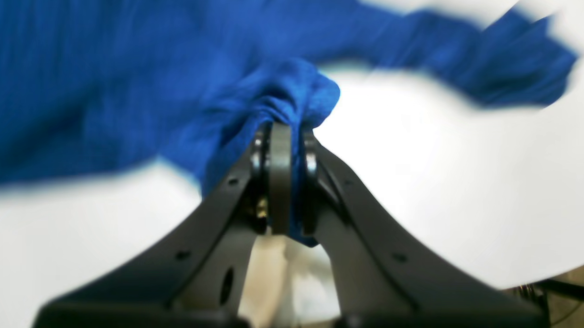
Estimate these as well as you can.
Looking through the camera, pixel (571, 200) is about 10 in away.
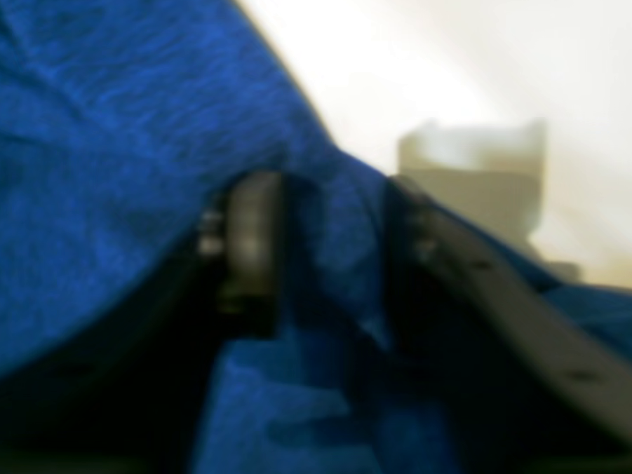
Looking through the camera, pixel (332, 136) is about 4 in away.
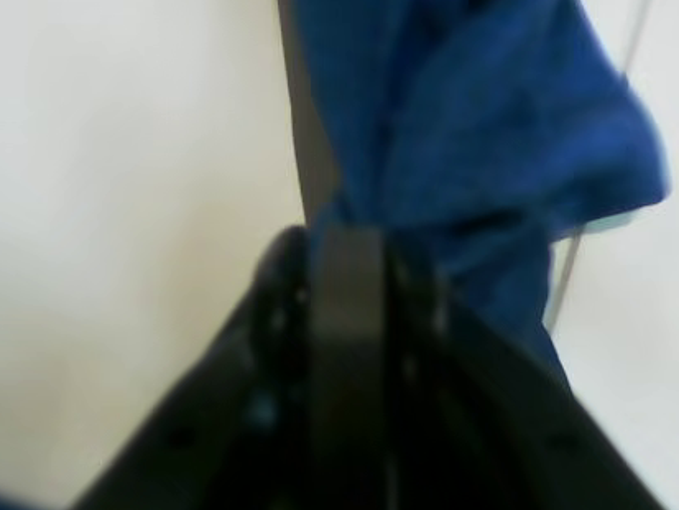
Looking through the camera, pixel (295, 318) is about 4 in away.
